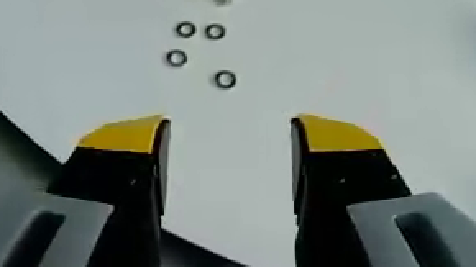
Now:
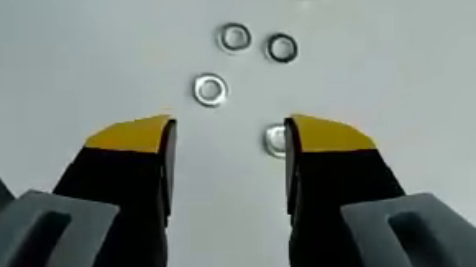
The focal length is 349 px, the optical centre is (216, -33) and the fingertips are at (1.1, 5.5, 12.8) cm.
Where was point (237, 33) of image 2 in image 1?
[188, 27]
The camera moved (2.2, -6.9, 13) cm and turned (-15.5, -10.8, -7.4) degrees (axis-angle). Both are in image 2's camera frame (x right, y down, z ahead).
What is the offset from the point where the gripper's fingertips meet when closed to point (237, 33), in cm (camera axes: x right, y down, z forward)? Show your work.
Match in image 1: (188, 27)
Lens distortion: small
With the camera's turn undone = (188, 27) rotated by (15.5, 10.8, 7.4) degrees = (253, -68)
Parallax in y = -68 - 33 = -101 px
Pixels from centre = -68 - (-33) = -35 px
Depth = (focal length * move down - pixels from centre * move ahead) / parallax = (349 * (-6.9) - (-35) * 13) / (-101) = (-2408.1 - (-455)) / (-101) = -1953.1 / (-101) = 19.3 cm
Right of the camera = (x - centre x) * depth / focal length = (237 - 216) * 19.3 / 349 = 1.2 cm
Down from the camera = (y - centre y) * depth / focal length = (33 - (-33)) * 19.3 / 349 = 3.6 cm
From the fingertips = (right, down, depth) - fingertips = (1.2, 3.6, 19.3) - (1.1, 5.5, 12.8) = (0.1, -1.9, 6.5) cm
Between the fingers? no
